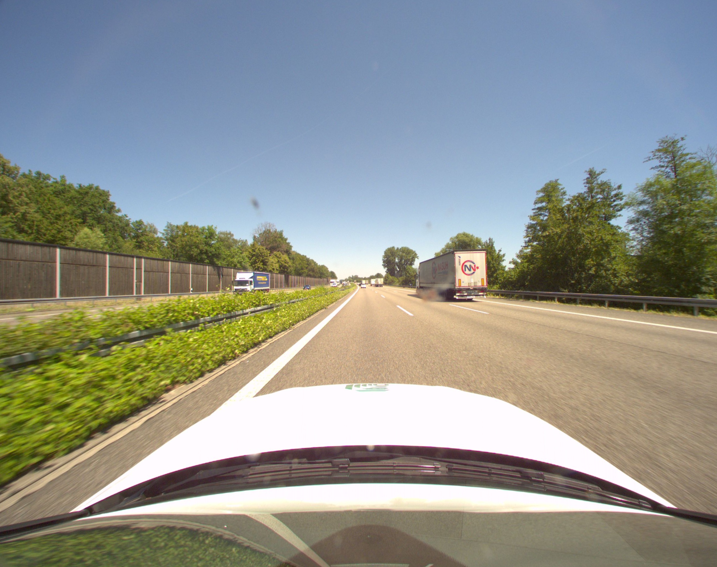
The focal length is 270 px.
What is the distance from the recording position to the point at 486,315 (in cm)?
1210

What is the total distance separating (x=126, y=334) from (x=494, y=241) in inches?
1521

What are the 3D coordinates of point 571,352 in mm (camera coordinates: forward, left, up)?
(5584, -4336, -1458)

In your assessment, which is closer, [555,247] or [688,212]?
[688,212]

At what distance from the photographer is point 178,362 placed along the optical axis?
173 inches

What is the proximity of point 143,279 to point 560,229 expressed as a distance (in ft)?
132

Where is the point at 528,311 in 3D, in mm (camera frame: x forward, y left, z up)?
(13725, -8432, -1478)

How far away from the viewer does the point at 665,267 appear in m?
14.8

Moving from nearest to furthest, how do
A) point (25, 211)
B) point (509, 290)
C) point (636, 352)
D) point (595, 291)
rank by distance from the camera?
point (636, 352) < point (595, 291) < point (509, 290) < point (25, 211)

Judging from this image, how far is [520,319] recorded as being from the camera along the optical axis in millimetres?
10575

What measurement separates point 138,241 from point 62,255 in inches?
1602

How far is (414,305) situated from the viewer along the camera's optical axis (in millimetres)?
18775

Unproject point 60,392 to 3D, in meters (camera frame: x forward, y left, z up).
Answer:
(2.86, 3.23, -1.16)

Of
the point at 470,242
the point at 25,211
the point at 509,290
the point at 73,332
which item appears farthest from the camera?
the point at 470,242

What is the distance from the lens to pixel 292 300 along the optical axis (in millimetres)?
14802

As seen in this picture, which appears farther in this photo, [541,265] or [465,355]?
[541,265]

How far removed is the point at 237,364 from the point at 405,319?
743 cm

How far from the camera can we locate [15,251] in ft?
61.5

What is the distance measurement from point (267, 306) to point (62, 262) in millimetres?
22969

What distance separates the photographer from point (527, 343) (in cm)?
659

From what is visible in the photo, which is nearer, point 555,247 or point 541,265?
point 555,247

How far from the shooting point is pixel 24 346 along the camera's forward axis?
3226mm

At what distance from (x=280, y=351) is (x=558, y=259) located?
24076 millimetres
